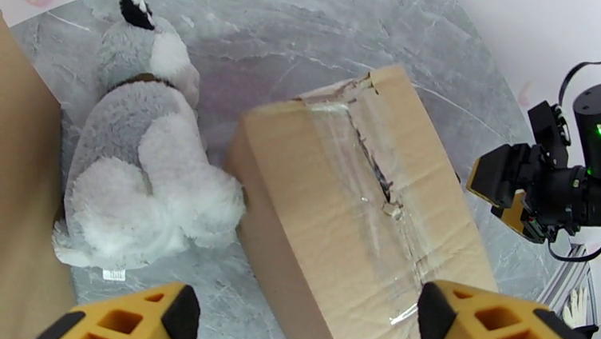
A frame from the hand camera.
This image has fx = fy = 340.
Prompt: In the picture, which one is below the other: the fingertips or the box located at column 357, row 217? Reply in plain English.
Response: The fingertips appear below the box located at column 357, row 217 in the picture.

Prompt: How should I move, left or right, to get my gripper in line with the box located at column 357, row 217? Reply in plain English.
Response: To center on the box located at column 357, row 217, the arm must translate right.

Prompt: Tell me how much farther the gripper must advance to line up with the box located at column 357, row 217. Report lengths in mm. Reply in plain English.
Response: The box located at column 357, row 217 lies ahead of the gripper tips, along the gripper axis, by 91 mm.

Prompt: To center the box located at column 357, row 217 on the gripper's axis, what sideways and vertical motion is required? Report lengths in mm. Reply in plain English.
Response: The alignment correction needed for the box located at column 357, row 217 in gripper coordinates is 25 mm to the right and 47 mm down.

